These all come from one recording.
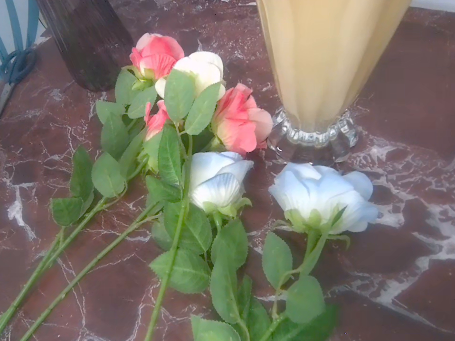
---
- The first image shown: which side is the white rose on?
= right
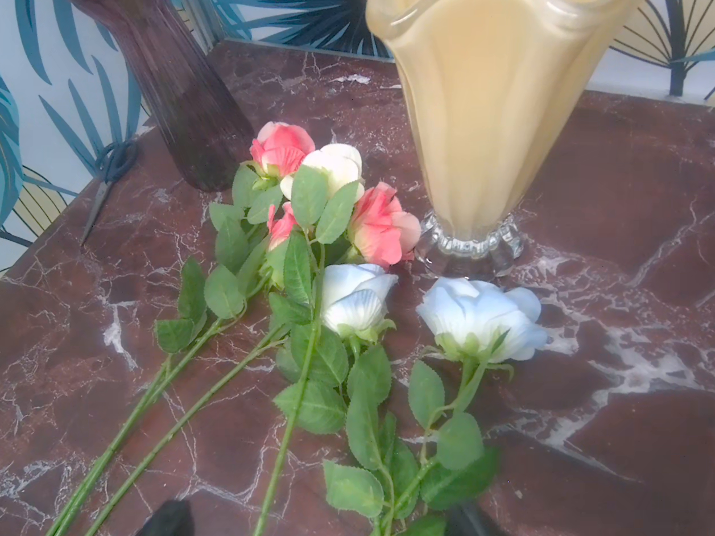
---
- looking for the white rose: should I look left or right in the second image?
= right
